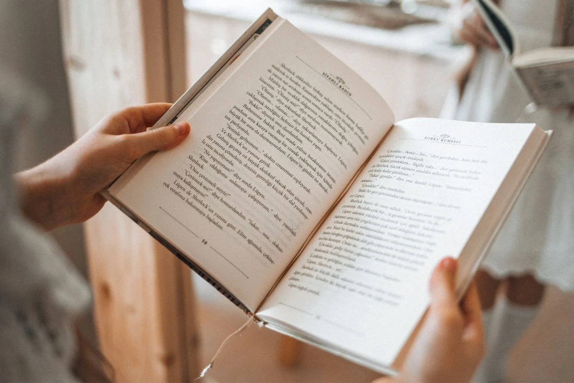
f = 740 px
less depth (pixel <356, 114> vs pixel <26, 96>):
Pixel <26, 96>
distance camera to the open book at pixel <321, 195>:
51.9 cm
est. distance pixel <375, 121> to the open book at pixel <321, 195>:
7.8 cm
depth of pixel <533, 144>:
49.2 cm
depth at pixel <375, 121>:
55.4 cm
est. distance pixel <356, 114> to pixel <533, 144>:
12.7 cm
